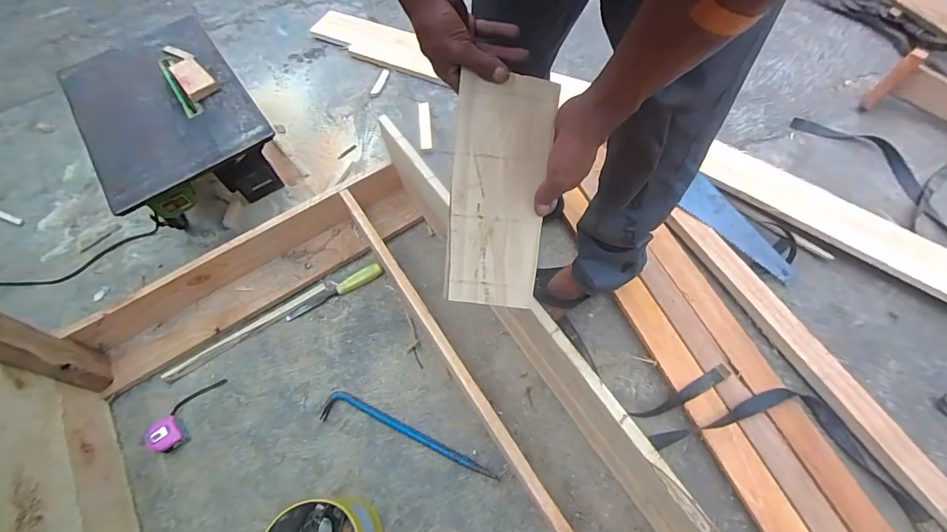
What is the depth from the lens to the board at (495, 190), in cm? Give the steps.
Opposite edges: (512, 73), (486, 304)
True span across the line of sight ~ 29.1 cm
Apparent span = sqrt((512 - 486)**2 + (304 - 73)**2) = 232 px
Focal length ~ 420 px
Depth = focal length * true span / apparent span = 420 * 29.1 / 232 = 52.7 cm
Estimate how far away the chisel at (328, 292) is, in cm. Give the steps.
Opposite edges: (286, 316), (383, 268)
True span across the line of sight ~ 24.2 cm
Apparent span = sqrt((383 - 286)**2 + (316 - 268)**2) = 108 px
Depth = focal length * true span / apparent span = 420 * 24.2 / 108 = 94.1 cm
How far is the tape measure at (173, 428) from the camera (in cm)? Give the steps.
Opposite edges: (145, 447), (227, 380)
True span across the line of sight ~ 20.6 cm
Apparent span = sqrt((227 - 145)**2 + (447 - 380)**2) = 106 px
Depth = focal length * true span / apparent span = 420 * 20.6 / 106 = 81.6 cm
